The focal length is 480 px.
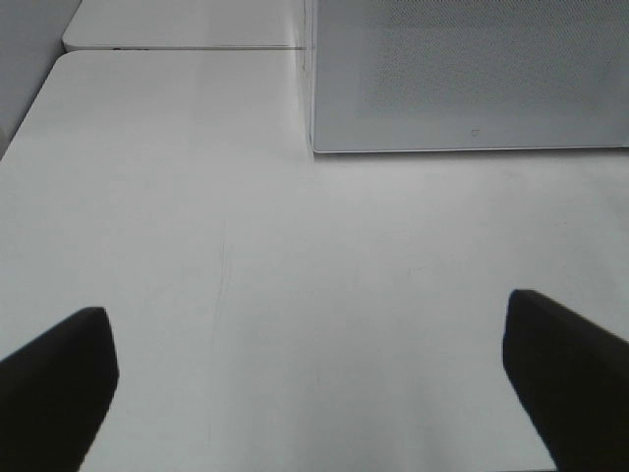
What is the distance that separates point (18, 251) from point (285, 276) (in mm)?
245

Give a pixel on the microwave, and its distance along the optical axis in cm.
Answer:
[462, 80], 46.4 cm

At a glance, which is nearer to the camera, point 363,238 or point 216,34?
point 363,238

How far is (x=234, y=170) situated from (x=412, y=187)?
189 millimetres

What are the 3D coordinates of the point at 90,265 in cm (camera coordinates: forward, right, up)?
(43.6, -19.8, -4.6)

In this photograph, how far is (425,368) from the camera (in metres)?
0.375

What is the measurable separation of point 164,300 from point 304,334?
123 mm

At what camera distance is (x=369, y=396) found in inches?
14.14

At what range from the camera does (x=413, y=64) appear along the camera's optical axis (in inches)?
17.62

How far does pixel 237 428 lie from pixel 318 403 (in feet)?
0.197

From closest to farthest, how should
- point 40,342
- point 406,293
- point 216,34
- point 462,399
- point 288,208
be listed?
1. point 40,342
2. point 462,399
3. point 406,293
4. point 288,208
5. point 216,34

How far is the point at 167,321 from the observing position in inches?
15.76

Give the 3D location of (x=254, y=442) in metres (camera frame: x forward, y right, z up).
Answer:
(0.337, -0.040, -0.157)

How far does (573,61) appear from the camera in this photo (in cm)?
45.6

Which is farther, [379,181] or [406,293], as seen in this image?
[379,181]

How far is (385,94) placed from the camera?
0.471 m

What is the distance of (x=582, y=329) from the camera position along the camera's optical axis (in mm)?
97

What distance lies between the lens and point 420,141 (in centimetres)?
51.8
